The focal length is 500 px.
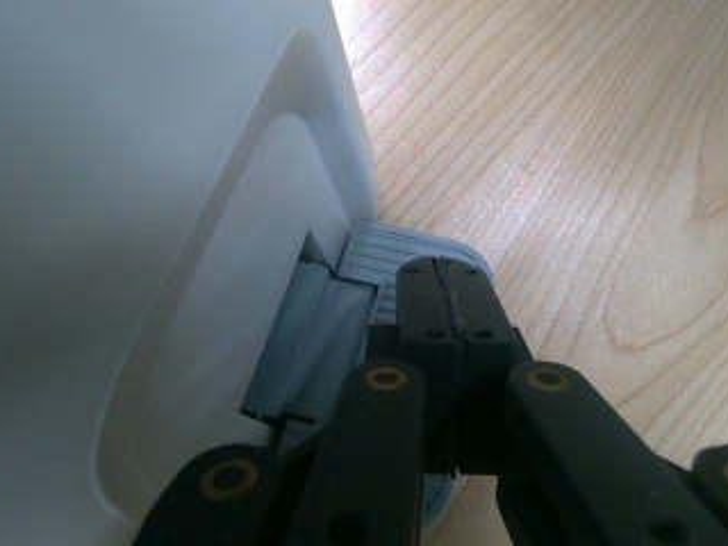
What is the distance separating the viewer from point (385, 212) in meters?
0.143

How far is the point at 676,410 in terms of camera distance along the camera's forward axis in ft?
0.344

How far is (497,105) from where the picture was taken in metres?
0.152

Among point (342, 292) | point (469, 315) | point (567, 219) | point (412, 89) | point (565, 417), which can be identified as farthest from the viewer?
point (412, 89)

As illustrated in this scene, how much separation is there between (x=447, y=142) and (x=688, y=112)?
0.228 feet

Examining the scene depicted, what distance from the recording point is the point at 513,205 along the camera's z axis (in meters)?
0.136

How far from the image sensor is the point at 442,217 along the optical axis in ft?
0.454

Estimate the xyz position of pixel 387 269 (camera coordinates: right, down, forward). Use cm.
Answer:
(0.5, -0.1, 11.0)

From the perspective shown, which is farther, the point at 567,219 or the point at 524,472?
the point at 567,219

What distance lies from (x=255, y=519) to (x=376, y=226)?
0.078 m

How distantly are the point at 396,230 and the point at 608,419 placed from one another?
6.9cm

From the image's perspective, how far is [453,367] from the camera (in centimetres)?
7.5

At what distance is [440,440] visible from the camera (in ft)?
0.256

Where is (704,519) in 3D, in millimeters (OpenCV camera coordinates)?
(32, 23, 45)

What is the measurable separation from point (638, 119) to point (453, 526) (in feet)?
0.398

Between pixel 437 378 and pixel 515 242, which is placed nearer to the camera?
pixel 437 378

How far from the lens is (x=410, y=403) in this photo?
0.063m

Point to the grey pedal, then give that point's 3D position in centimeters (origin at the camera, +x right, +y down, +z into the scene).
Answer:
[390,253], at (0.6, -0.4, 11.3)
